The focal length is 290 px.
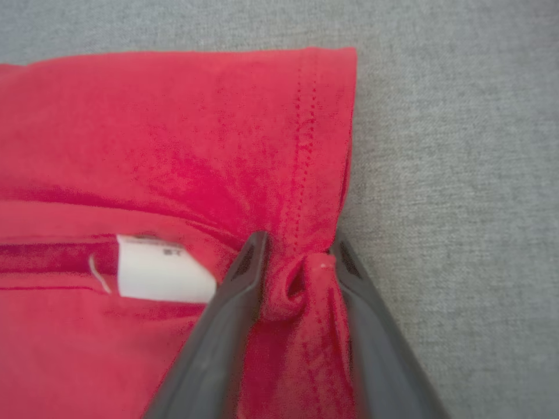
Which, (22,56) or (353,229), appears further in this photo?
(22,56)

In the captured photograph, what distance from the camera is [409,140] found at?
0.321 ft

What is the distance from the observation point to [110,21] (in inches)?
5.77

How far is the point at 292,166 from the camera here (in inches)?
4.12

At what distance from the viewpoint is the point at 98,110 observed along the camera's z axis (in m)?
0.12

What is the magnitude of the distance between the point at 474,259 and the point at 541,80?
6.8 cm

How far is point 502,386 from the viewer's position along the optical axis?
0.08m

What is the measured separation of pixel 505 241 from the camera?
0.274 feet

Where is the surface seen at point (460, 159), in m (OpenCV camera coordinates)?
(0.061, -0.017, 0.092)

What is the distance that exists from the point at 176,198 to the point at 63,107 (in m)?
0.06

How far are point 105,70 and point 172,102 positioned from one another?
35 mm

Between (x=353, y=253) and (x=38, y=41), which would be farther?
(x=38, y=41)

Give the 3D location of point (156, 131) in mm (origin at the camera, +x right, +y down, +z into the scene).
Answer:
(-47, -30, 117)

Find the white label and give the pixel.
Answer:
(164, 268)

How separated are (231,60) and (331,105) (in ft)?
0.14

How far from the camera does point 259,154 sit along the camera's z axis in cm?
10.8

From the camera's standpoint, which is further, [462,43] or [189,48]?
[189,48]

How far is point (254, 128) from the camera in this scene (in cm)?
10.9
